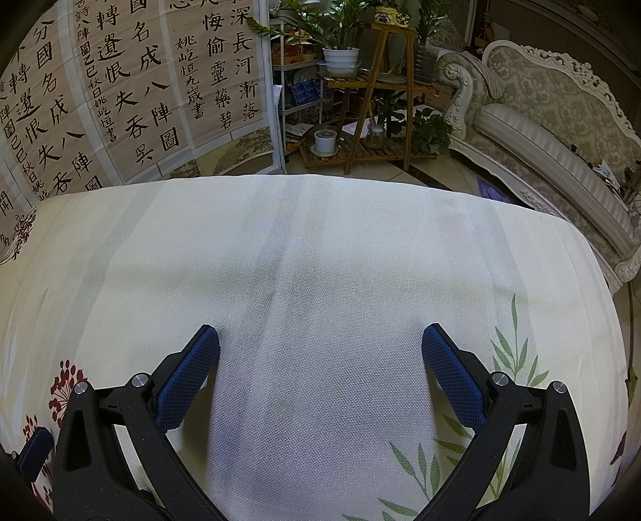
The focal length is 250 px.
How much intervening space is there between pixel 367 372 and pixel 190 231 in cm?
13.5

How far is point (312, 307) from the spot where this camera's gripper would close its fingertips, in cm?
1.7

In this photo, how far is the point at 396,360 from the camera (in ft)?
0.341

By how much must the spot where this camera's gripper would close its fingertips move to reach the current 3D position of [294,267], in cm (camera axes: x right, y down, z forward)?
(-1.6, -3.2, 0.3)

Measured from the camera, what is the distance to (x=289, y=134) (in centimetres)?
114.1

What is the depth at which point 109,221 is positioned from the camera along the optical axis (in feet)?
0.508

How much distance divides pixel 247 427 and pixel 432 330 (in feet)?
0.300

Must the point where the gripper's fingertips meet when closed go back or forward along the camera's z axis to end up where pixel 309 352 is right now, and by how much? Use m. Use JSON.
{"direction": "back", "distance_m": 0.023}

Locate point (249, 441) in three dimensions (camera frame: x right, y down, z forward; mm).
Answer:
(-30, 78, 81)

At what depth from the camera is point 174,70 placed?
477 mm

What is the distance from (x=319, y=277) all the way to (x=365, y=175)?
1174mm

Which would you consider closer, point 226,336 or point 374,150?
point 226,336

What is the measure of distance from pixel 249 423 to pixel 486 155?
1575mm

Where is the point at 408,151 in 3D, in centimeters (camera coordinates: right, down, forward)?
(44.4, -55.0, 113.1)

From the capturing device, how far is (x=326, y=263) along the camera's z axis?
0.134 metres

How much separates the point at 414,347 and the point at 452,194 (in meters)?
0.129

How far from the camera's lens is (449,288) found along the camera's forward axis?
4.94 inches

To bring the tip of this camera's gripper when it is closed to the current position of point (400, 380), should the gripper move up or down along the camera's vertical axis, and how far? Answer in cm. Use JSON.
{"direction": "down", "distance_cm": 1.8}

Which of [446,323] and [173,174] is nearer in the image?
[446,323]

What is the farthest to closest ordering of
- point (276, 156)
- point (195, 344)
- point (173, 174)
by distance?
point (276, 156), point (173, 174), point (195, 344)

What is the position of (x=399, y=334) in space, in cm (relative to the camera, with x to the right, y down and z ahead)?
(3.7, 3.6, 11.1)

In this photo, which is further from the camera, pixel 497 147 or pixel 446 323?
pixel 497 147

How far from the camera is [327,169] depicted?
118.9cm

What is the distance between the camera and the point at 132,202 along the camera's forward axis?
0.167 meters

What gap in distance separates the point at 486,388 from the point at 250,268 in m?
0.124

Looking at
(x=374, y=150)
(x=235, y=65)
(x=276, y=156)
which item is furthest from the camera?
(x=374, y=150)

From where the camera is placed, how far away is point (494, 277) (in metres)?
0.129
